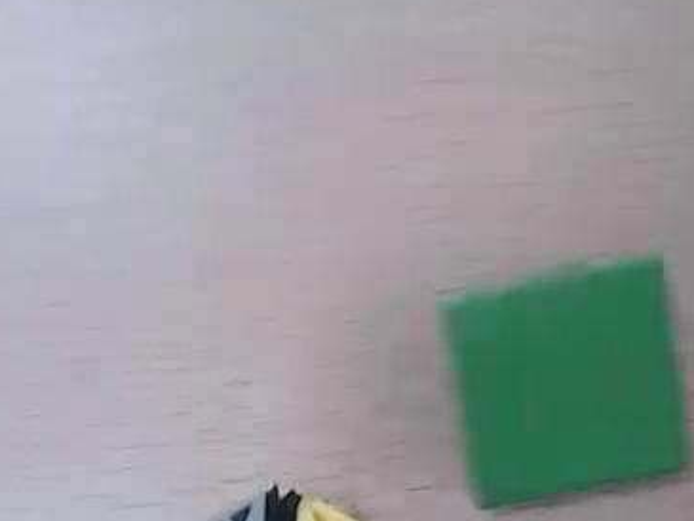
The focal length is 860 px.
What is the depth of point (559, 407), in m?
0.130
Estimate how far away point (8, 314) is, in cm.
13.7
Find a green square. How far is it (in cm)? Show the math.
Pixel: (561, 354)
Endpoints: (550, 272), (585, 488)
Size in pixels = √((585 - 550)² + (488 - 272)²) = 219 px
Real size ≈ 3.3 cm
Distance from the camera = focal length · real size / size in pixels = 860 · 3.3 / 219 = 13.0 cm
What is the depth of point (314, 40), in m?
0.130
